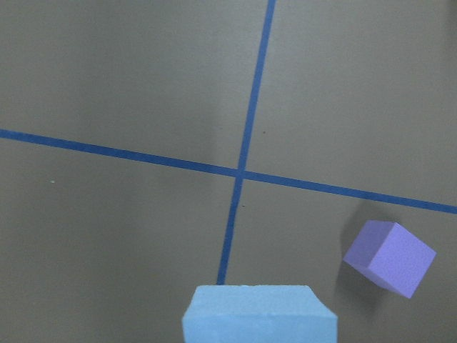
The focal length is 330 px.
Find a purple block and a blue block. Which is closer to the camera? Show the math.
Purple block: at (386, 253), depth ≈ 36.1 cm
Blue block: at (223, 314), depth ≈ 12.3 cm
Depths: 12.3 < 36.1
Closer: blue block
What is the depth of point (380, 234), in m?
0.38
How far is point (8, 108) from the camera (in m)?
0.38
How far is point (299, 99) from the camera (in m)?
0.43
